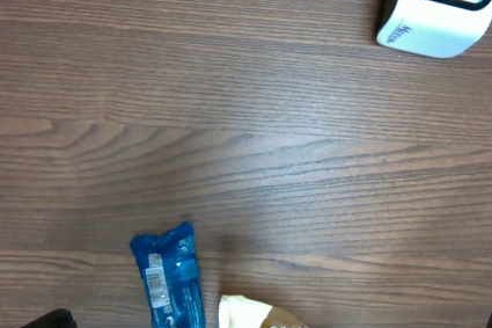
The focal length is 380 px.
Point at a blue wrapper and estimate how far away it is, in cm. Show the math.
Position in the image: (163, 252)
Opposite edges: (152, 320), (204, 313)
Span in the image = √((204 - 152)² + (320 - 313)²) = 52 px
Physical span ≈ 4.7 cm
Depth = focal length × physical span / span in the image = 380 × 4.7 / 52 = 34.3 cm
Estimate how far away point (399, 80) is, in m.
0.39
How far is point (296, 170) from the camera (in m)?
0.38
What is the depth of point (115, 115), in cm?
35.6
